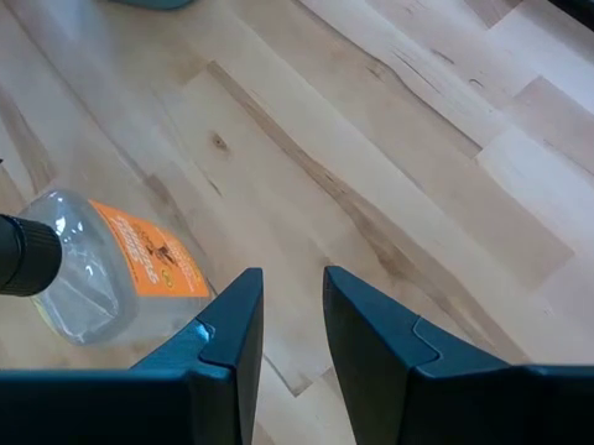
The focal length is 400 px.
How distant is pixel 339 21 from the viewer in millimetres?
361

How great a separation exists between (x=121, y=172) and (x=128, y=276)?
0.623 ft

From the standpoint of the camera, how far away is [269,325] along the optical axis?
0.313 meters

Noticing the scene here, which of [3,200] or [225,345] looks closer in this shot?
[225,345]

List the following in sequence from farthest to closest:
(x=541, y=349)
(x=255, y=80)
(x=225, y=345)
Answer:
(x=255, y=80) > (x=541, y=349) > (x=225, y=345)

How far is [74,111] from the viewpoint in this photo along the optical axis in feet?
1.231

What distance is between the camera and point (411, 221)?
31.7 cm

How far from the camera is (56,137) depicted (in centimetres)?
37.1

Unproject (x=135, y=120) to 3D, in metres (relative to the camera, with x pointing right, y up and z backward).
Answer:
(-0.152, 0.096, -0.365)

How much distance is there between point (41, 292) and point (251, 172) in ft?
0.672

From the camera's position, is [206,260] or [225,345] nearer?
[225,345]

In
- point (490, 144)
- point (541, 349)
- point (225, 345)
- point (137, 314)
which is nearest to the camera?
point (225, 345)

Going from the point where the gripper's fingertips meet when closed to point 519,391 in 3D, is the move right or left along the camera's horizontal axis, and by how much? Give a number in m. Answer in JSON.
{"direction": "right", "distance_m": 0.020}

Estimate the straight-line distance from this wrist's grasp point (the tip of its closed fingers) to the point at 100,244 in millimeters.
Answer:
134

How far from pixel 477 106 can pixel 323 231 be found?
0.514 ft

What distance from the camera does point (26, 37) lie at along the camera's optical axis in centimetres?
40.3

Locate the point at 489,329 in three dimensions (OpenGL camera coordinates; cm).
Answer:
(13.6, -7.6, -29.6)

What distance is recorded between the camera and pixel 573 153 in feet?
1.028

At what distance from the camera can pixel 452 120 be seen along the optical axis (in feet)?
1.083

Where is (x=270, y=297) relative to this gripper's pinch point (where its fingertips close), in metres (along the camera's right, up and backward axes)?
(-0.023, -0.041, -0.208)

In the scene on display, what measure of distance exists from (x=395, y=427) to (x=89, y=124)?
394 mm

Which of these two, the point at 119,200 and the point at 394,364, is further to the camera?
the point at 119,200

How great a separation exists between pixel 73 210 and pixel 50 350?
0.653ft

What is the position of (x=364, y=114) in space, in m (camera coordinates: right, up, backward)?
(0.055, 0.090, -0.340)

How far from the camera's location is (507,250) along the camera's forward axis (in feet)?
1.001

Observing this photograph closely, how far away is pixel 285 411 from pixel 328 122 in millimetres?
231

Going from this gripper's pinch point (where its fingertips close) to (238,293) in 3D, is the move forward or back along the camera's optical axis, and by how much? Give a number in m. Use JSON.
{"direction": "back", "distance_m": 0.025}
